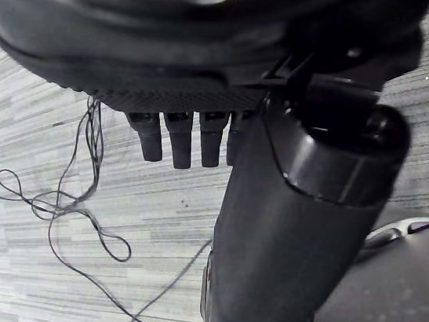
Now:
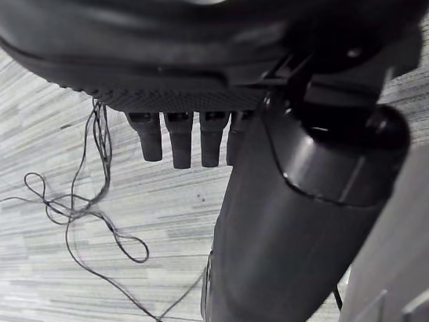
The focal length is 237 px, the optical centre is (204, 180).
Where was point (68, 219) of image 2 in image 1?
[52, 215]
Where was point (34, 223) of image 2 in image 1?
[17, 216]
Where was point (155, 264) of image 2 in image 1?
[136, 263]
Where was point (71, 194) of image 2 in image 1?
[58, 190]
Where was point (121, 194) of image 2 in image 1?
[108, 194]
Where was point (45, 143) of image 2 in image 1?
[35, 138]
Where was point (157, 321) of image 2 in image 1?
[133, 319]
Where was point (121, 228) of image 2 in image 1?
[106, 228]
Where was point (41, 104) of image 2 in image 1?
[35, 99]
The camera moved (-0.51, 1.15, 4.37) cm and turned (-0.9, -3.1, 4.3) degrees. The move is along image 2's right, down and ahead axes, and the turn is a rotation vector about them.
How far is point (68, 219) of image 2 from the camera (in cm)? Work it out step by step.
In image 1: (52, 215)
Lens distortion: small
With the camera's turn undone = (52, 215) rotated by (0.9, 3.1, -4.3) degrees = (73, 221)
Parallax in x = 73 - 68 = 5 px, too small to triangulate
Depth by eye ≈ 89.9 cm
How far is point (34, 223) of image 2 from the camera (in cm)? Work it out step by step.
In image 1: (17, 216)
Lens distortion: small
With the camera's turn undone = (17, 216) rotated by (0.9, 3.1, -4.3) degrees = (40, 224)
Parallax in x = 40 - 34 = 6 px, too small to triangulate
Depth by eye ≈ 100.4 cm
